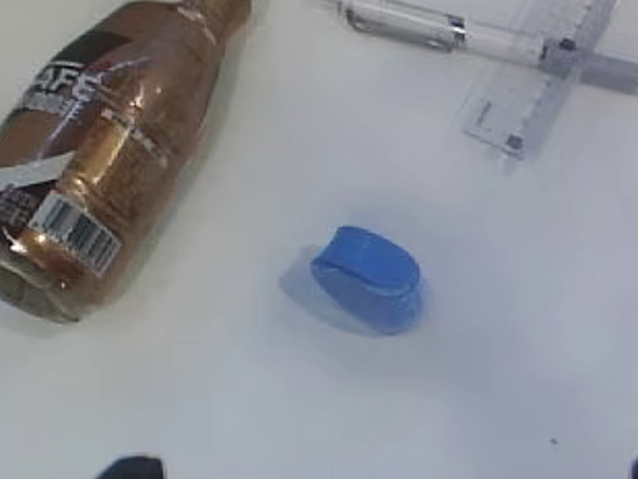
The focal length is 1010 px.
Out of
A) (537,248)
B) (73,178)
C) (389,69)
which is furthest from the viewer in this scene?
(389,69)

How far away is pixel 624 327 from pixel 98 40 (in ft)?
0.687

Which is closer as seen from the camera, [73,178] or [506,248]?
[73,178]

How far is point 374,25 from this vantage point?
1.335ft

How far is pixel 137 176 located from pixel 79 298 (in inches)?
1.71

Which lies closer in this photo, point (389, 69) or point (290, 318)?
point (290, 318)

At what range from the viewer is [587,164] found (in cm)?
38.8

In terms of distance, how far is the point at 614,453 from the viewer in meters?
0.344

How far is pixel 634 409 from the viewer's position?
350 millimetres

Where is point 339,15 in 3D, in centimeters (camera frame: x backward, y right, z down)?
(-41.4, 0.9, -9.1)

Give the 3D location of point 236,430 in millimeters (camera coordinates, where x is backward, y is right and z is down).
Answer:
(-348, -28, 65)

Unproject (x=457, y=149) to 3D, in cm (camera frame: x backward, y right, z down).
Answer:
(-39.0, 5.3, -3.5)

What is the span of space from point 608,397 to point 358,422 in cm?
8.9

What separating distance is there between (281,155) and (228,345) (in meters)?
0.077

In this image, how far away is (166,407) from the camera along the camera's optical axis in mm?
351

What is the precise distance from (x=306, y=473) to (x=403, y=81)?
0.158 meters

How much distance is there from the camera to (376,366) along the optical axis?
35.6cm

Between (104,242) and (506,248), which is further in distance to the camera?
(506,248)

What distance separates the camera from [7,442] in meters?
0.346

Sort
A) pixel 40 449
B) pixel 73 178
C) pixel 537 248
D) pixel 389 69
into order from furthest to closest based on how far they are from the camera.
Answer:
pixel 389 69, pixel 537 248, pixel 40 449, pixel 73 178

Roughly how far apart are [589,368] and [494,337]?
0.116 ft

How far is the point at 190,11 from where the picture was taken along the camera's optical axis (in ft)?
1.192

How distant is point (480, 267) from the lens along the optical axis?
37.1 cm
